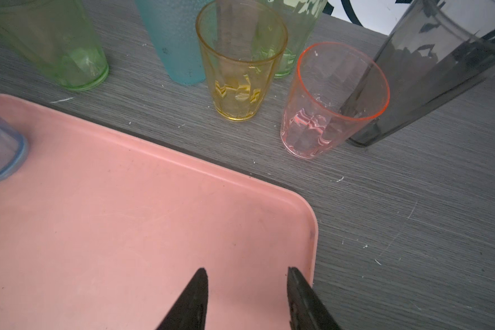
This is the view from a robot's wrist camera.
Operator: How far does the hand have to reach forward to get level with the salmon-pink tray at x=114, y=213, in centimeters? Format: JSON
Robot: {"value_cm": 8.3}
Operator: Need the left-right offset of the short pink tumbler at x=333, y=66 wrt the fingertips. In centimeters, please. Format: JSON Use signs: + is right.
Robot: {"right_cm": 8.8}
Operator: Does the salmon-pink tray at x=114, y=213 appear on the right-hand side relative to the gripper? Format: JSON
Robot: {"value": false}
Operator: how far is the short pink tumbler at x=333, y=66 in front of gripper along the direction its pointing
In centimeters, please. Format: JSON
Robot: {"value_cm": 15.2}
